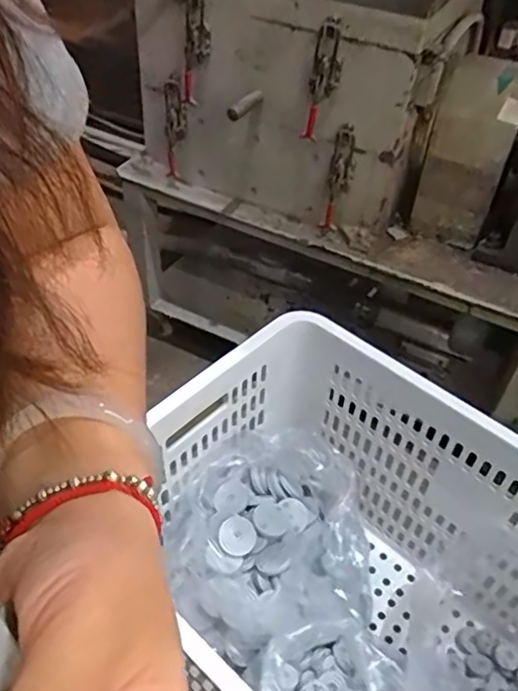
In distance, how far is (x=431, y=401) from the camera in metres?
0.659

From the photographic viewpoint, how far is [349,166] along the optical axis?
103.1 cm

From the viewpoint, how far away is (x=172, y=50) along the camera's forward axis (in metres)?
1.073

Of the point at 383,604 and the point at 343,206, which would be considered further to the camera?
the point at 343,206

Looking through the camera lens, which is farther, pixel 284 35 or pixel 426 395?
pixel 284 35

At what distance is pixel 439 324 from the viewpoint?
1341mm

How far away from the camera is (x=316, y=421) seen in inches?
31.83

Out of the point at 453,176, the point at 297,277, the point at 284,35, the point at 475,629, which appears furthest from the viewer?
the point at 297,277

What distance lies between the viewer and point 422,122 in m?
1.060

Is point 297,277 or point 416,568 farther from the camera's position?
point 297,277

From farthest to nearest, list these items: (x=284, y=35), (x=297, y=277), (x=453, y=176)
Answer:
(x=297, y=277) → (x=453, y=176) → (x=284, y=35)

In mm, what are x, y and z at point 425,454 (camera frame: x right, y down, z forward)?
(190, 125, 711)

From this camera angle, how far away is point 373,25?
2.971 feet

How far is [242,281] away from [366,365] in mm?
818

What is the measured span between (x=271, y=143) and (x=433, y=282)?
0.361 m

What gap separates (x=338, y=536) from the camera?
2.382ft

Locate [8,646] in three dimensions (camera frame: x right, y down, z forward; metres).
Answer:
(-0.062, 0.075, 0.150)

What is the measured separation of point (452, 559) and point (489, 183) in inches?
23.90

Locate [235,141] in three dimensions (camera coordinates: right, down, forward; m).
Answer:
(-0.042, -0.356, 1.099)

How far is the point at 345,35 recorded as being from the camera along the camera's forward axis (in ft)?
3.079

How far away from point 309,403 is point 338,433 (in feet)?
0.171

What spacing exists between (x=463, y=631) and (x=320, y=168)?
0.736 meters

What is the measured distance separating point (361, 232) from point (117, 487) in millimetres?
947
